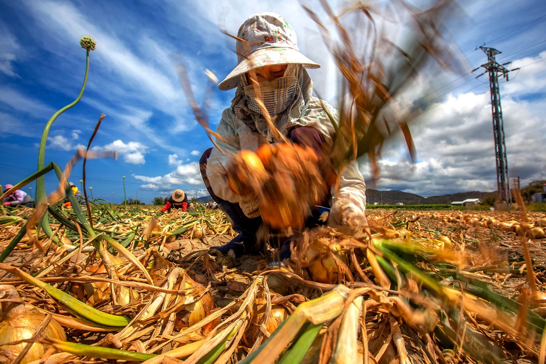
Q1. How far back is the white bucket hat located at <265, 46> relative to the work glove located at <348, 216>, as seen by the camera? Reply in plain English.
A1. Compared with the work glove located at <348, 216>, the white bucket hat located at <265, 46> is farther from the lens by 148 mm.

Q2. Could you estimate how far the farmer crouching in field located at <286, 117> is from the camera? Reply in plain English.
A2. The depth at the farmer crouching in field located at <286, 117> is 1233 mm.

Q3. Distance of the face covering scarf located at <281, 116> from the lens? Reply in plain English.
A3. By my estimate, the face covering scarf located at <281, 116> is 1272 mm from the camera.

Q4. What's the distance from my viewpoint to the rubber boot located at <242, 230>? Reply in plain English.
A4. Seen from the camera, the rubber boot located at <242, 230> lies at a depth of 1493 mm.

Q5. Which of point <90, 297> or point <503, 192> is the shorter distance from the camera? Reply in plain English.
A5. When point <90, 297> and point <503, 192> are compared by distance to the camera, the closer is point <503, 192>.

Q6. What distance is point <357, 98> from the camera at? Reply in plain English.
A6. Measured from the camera, point <357, 98> is 687 mm away.

